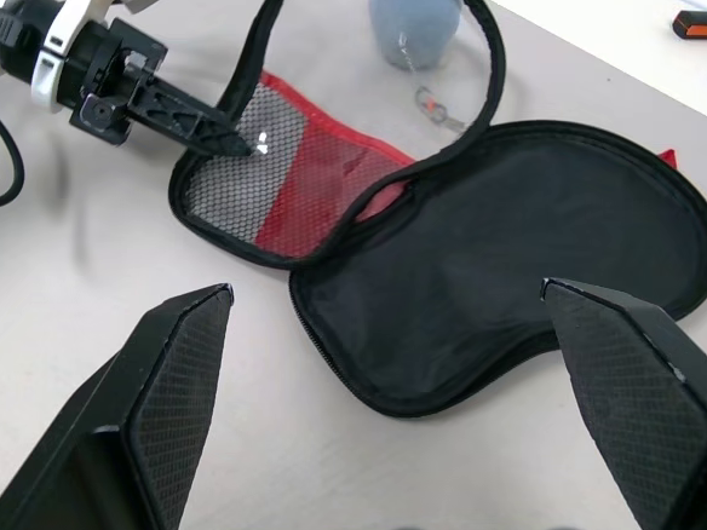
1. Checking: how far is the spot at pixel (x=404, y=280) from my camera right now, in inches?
10.1in.
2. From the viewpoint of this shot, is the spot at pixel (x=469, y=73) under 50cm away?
Yes.
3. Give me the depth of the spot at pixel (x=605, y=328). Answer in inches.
Its depth is about 3.3in.
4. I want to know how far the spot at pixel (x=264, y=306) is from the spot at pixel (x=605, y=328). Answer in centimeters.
Around 19.0cm, point to point.
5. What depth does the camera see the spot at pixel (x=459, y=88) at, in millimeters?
Around 364mm.
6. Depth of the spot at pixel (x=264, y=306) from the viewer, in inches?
About 9.8in.
